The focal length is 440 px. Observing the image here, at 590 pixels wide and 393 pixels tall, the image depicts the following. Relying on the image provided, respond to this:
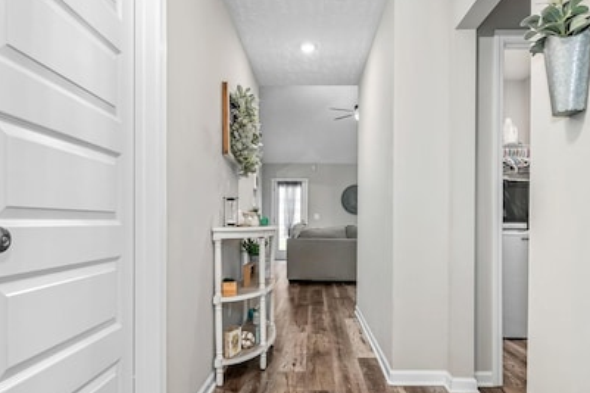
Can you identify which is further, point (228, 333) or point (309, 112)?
point (309, 112)

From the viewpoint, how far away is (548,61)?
55.5 inches

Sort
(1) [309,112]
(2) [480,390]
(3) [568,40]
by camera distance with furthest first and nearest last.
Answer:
1. (1) [309,112]
2. (2) [480,390]
3. (3) [568,40]

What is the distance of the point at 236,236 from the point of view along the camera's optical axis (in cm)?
275

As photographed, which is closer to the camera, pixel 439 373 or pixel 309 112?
pixel 439 373

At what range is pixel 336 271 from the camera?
691 cm

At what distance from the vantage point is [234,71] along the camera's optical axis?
350 cm

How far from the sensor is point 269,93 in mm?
9002

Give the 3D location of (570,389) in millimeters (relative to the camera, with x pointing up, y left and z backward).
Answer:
(-612, -872, -1334)

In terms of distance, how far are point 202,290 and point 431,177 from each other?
5.03 ft

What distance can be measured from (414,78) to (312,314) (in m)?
2.84

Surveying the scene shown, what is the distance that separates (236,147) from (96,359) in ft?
7.06

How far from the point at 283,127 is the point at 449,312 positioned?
7.72 meters

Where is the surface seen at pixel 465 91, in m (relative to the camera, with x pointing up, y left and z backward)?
(0.62, -1.02, -2.62)

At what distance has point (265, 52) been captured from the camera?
4.12 m

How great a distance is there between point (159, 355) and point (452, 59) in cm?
228

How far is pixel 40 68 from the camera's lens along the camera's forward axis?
1.13m

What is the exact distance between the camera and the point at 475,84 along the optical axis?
105 inches

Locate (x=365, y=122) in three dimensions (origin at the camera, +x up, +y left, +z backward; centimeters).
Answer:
(70, -69, -426)

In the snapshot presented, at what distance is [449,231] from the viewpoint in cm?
264

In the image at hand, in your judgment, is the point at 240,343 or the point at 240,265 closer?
the point at 240,343

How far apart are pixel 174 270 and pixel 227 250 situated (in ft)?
3.90

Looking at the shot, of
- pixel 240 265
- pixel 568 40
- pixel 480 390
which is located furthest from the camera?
pixel 240 265
